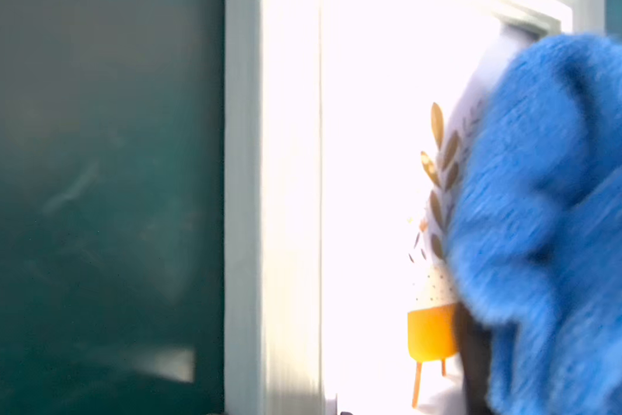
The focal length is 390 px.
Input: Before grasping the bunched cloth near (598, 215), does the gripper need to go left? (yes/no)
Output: No
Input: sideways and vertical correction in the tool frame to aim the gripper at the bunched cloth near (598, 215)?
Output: Right 0.075 m, then up 0.040 m
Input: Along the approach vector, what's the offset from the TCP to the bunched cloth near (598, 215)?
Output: Approximately 0.017 m
